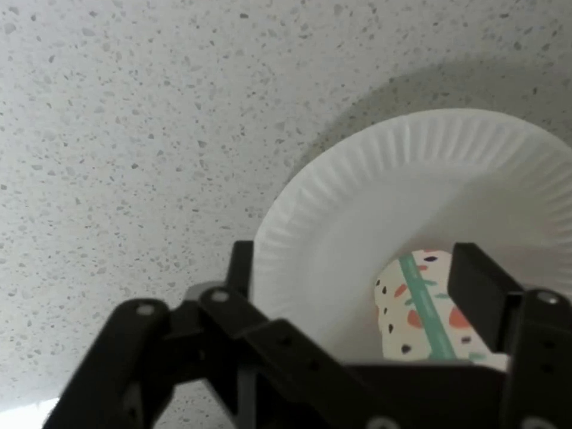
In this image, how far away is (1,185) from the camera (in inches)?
9.46

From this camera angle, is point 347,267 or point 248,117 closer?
point 248,117

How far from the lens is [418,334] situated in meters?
0.21

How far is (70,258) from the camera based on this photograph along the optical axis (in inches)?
10.25

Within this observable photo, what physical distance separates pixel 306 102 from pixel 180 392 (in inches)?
8.48

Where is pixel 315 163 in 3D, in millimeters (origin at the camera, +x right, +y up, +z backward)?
(17, 29, -250)

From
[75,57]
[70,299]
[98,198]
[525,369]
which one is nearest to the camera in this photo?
[525,369]

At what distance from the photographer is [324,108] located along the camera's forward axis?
242 mm

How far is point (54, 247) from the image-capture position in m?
0.26

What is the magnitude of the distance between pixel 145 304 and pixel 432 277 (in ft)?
0.58

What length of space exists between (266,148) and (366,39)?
0.08m

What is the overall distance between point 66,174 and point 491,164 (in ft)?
0.79

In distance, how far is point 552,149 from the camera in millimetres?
246

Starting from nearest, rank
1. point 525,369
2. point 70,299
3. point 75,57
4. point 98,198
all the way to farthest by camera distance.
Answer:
point 525,369, point 75,57, point 98,198, point 70,299

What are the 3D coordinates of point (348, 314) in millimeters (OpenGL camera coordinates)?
(42, -66, -292)

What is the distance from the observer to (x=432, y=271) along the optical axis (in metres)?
0.25

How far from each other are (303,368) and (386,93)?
0.628 feet

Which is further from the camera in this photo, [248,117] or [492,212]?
[492,212]

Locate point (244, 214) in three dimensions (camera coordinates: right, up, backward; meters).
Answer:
(-0.025, 0.000, -0.260)

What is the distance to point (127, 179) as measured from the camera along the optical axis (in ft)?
0.81

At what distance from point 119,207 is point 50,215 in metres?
0.04

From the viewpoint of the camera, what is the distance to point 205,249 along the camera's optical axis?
0.874ft

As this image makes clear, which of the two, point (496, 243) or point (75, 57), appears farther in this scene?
point (496, 243)
